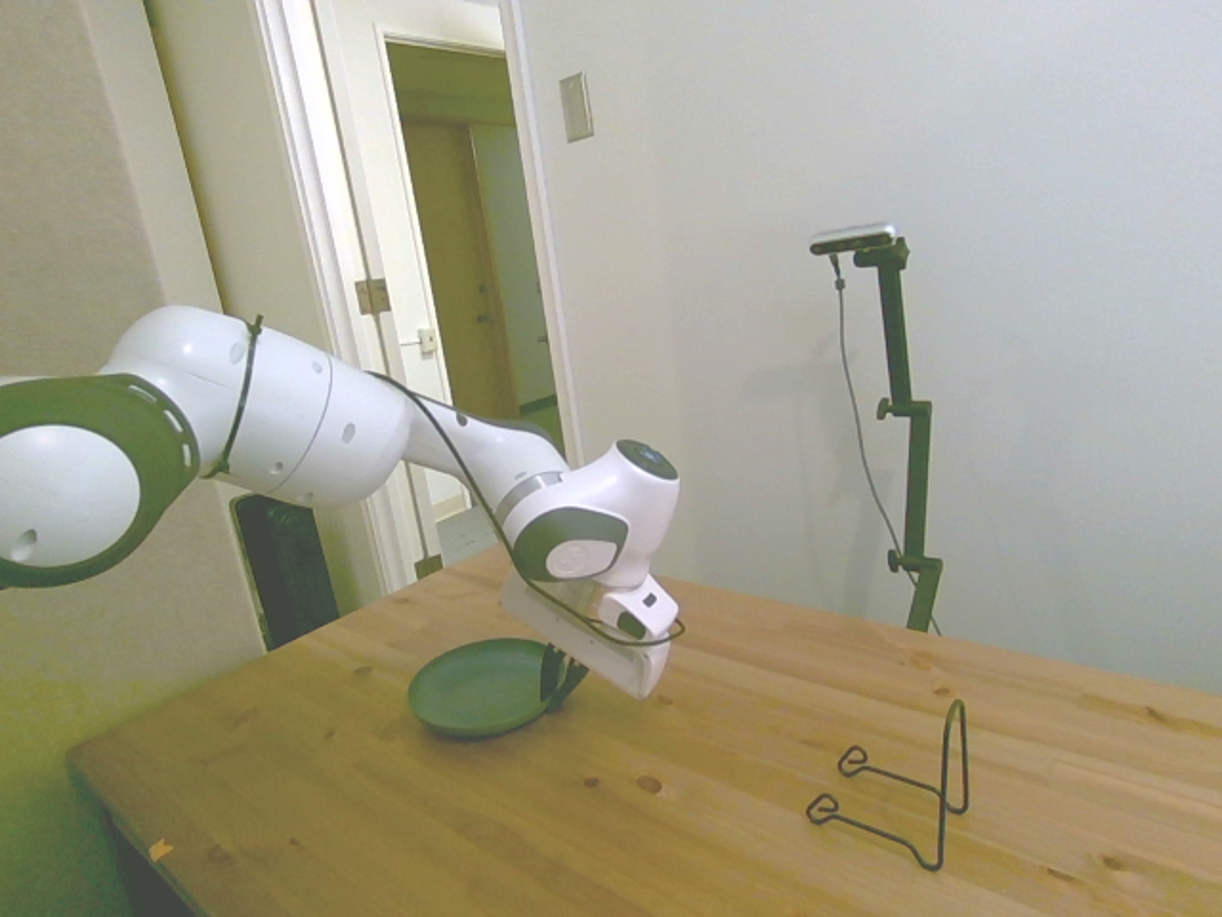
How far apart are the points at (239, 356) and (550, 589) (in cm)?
43.2
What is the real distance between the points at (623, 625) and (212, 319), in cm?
46.2
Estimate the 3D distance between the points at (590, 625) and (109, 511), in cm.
50.7
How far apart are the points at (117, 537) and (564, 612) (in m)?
0.49
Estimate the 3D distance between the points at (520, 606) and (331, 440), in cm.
39.0
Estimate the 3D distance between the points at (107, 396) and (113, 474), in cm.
4.4
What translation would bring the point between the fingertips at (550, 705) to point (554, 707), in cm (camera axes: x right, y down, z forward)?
0.6, -0.4, -1.7
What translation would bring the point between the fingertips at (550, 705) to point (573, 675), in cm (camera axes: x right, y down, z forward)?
2.9, -4.8, -4.5
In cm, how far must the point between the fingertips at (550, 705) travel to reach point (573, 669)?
7.8
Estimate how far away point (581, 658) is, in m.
0.81
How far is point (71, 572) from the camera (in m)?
0.36
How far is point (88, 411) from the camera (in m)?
0.36
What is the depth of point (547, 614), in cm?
81.6
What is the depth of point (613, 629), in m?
0.77
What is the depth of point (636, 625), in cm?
74.6
